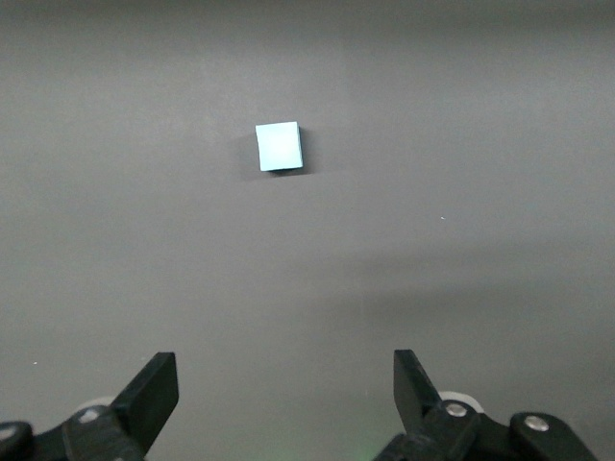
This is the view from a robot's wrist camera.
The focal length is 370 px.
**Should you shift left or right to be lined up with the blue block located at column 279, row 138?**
left

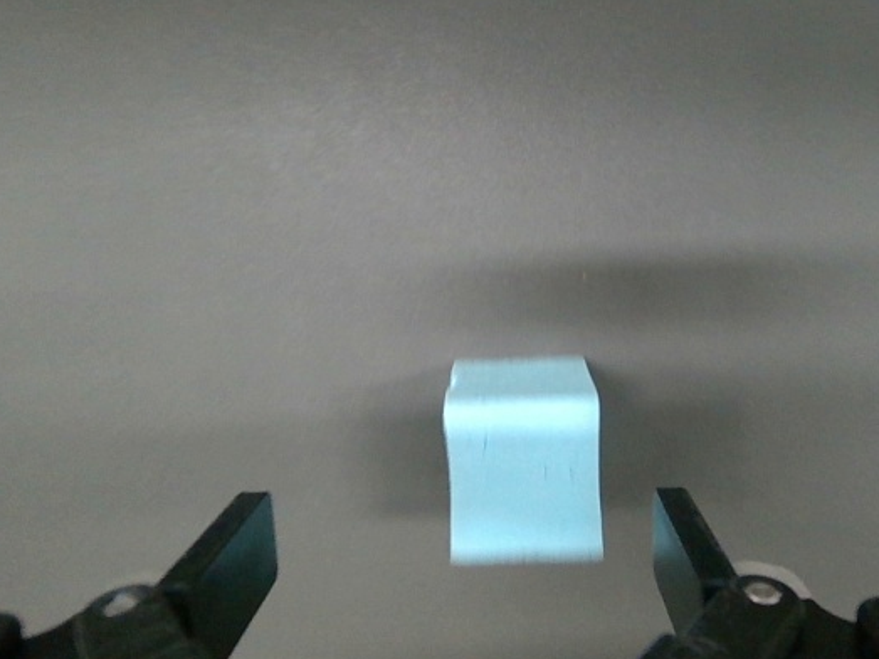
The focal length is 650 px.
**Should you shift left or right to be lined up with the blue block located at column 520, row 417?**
right

